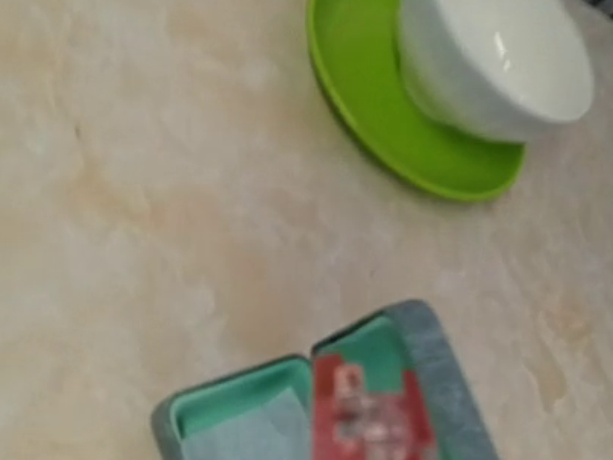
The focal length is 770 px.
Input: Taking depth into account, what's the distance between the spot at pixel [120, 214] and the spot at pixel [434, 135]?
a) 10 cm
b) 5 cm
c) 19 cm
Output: c
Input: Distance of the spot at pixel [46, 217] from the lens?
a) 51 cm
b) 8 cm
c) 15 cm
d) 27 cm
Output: d
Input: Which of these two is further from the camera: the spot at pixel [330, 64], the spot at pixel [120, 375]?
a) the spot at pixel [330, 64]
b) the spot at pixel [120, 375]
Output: a
